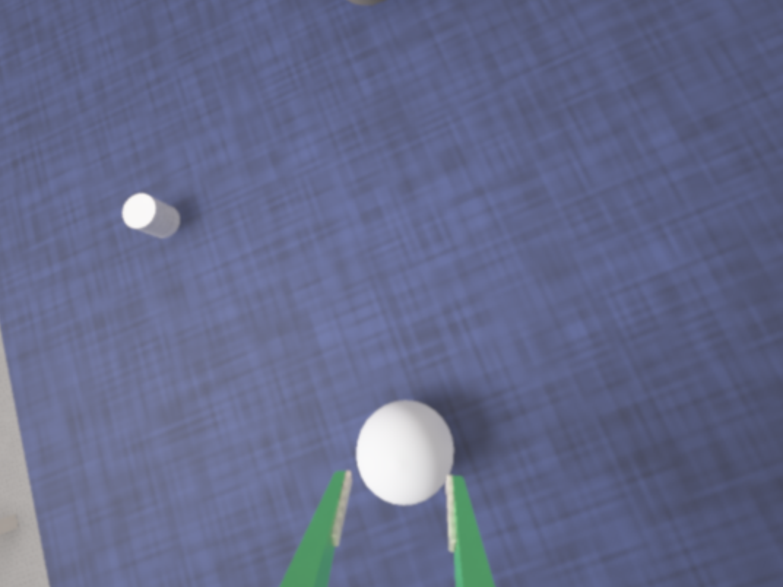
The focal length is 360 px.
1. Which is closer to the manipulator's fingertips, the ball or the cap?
The ball
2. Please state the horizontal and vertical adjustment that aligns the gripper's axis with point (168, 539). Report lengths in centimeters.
12.7 centimetres to the left and 10.9 centimetres down
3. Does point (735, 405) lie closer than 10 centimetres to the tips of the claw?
No
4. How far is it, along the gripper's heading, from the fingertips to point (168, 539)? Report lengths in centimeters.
4.3 centimetres
